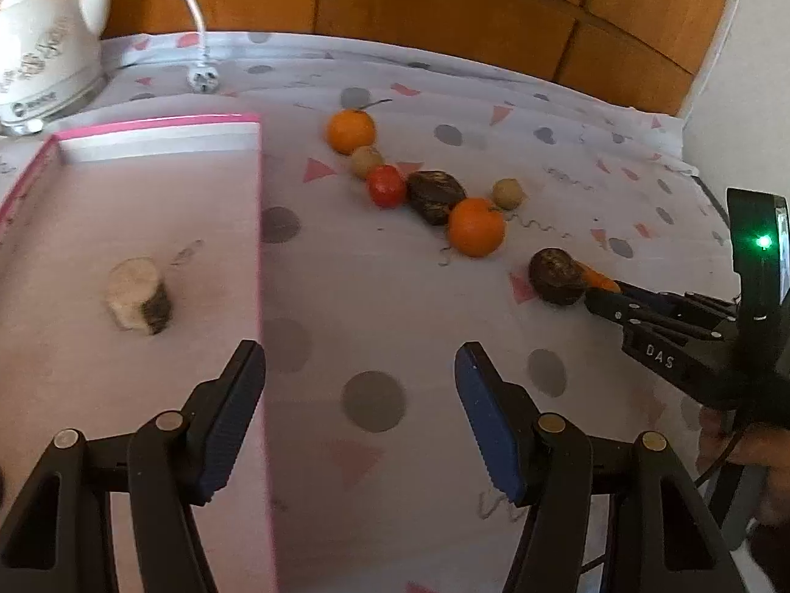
[request] Which side of the pink-rimmed shallow tray seen at x=103, y=209 do I nudge, right or left, so it ends up farther from the middle of the image?
[reply] right
[request] Suppose the image is cut down the middle and the two halves trade places. Would the part of the pink-rimmed shallow tray seen at x=103, y=209 then sit in the right-hand half?
[reply] yes
